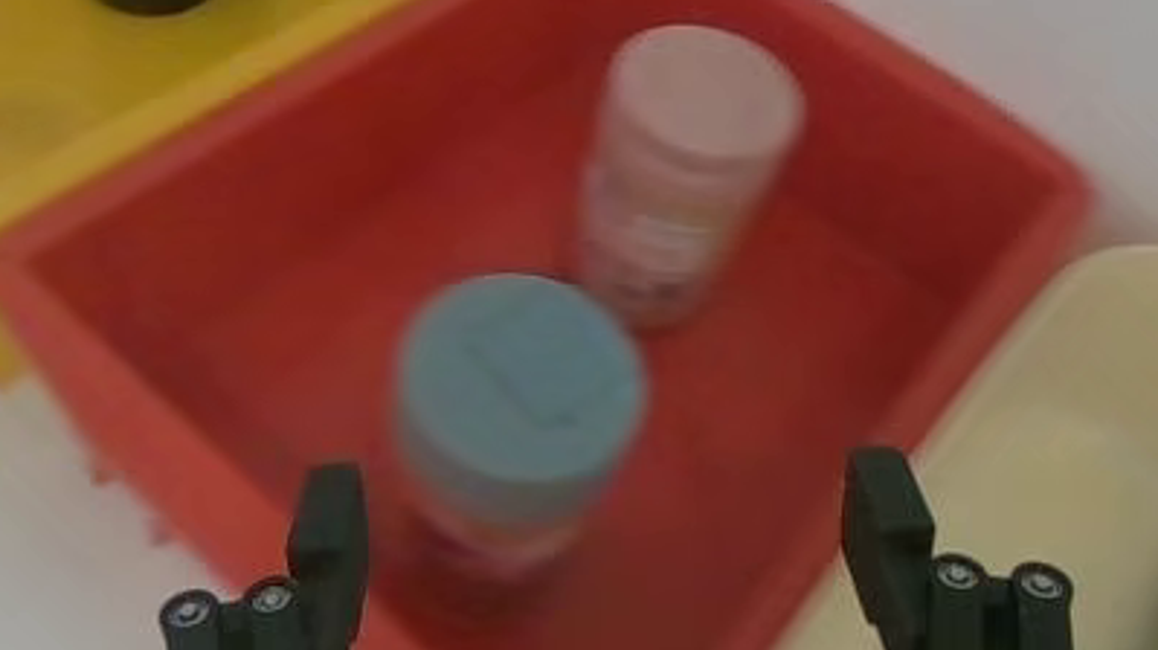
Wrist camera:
Measure the width of the blue-lidded jar located at (x=518, y=416) from the image.
~5.0 cm
Which is nearest the camera out of the blue-lidded jar located at (x=518, y=416) and the pink jar located at (x=692, y=163)?
the blue-lidded jar
